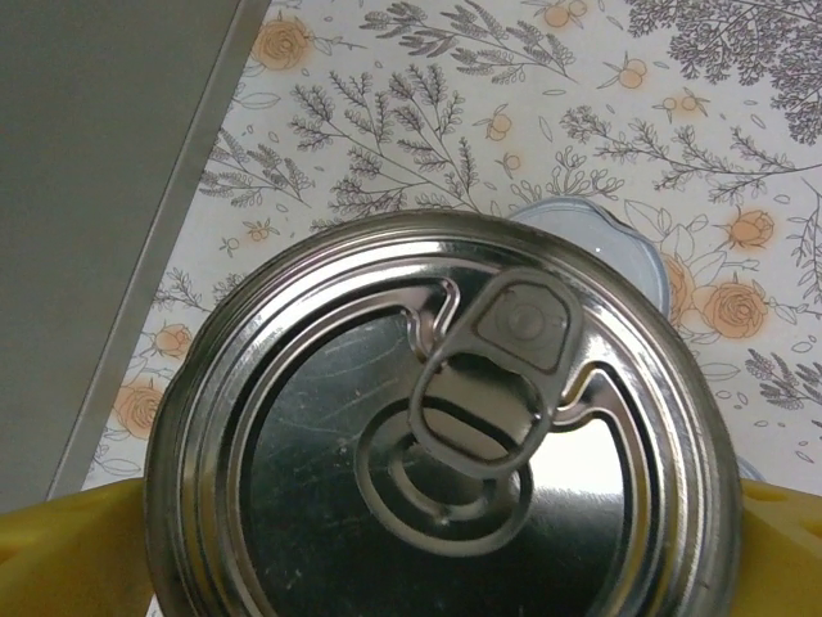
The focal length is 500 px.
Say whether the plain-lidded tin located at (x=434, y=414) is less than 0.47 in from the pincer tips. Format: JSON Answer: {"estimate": false}
